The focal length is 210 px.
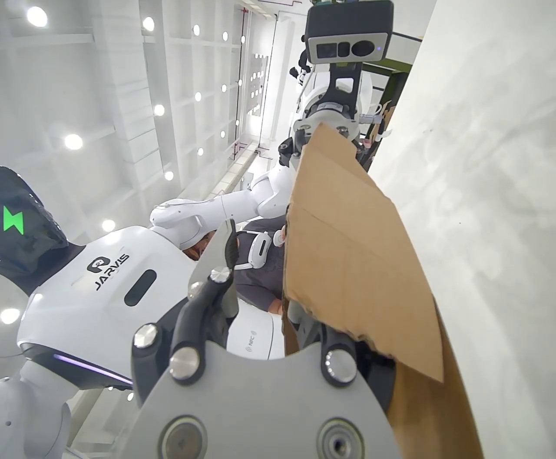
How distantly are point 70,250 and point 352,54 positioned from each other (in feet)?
1.94

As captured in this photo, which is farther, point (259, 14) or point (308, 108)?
point (259, 14)

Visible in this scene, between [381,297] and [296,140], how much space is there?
18.2 cm

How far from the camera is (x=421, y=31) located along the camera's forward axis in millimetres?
1692

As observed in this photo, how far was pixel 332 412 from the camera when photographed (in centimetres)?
4.9

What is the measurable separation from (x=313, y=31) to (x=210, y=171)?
23.473 ft

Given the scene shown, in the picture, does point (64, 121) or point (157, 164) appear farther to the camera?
point (157, 164)

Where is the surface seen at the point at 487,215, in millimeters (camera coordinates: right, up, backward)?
(250, 3, -219)

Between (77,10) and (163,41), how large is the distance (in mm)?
1692

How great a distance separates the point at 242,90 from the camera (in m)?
7.21

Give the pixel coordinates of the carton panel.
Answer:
(347, 252)

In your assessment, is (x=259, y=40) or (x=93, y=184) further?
(x=259, y=40)

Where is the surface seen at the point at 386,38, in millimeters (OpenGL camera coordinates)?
(90, 139, -148)

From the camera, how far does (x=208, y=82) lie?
19.171ft

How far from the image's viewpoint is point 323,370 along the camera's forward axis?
56 mm

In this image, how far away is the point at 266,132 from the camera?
298.98 inches

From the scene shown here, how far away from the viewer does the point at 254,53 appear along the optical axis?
6.59m

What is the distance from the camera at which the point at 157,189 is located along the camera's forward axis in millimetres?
5277
